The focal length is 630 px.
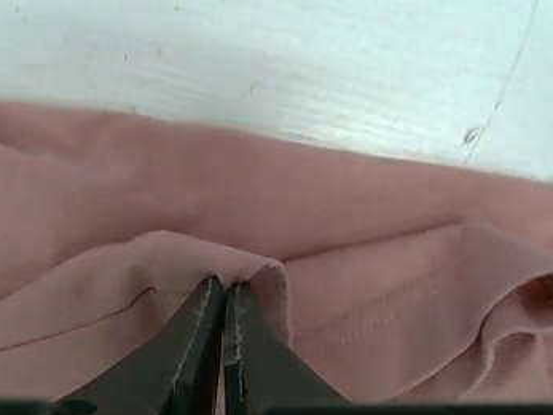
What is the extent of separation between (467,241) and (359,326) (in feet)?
0.131

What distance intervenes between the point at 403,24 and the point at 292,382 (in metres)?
0.131

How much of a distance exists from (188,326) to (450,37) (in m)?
0.124

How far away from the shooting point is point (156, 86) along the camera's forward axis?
18.2 centimetres

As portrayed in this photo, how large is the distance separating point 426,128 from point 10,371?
0.140m

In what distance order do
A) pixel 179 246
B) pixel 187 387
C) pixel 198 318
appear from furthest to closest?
pixel 179 246 > pixel 198 318 > pixel 187 387

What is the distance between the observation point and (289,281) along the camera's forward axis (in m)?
0.177

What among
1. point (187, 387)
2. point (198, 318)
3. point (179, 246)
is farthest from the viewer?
point (179, 246)

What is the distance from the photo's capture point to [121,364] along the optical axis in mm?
93

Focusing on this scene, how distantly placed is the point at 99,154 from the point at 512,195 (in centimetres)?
12.2

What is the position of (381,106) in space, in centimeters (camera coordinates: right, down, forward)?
(3.1, -3.0, 18.8)

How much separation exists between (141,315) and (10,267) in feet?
0.134

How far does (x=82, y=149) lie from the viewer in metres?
0.178

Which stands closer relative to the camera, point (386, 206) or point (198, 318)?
point (198, 318)

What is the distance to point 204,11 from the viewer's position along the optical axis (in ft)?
0.594

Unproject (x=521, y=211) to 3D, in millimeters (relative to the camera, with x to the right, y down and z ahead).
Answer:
(73, 1, 189)

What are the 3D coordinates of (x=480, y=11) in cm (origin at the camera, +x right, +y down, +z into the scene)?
(6.0, -5.7, 18.7)

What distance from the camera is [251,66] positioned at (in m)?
0.183

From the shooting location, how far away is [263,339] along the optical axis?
10.5cm

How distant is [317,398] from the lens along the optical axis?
0.081 m

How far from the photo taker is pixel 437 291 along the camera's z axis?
0.181 m

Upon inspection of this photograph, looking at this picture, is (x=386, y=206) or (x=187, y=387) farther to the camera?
(x=386, y=206)

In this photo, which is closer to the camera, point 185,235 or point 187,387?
point 187,387
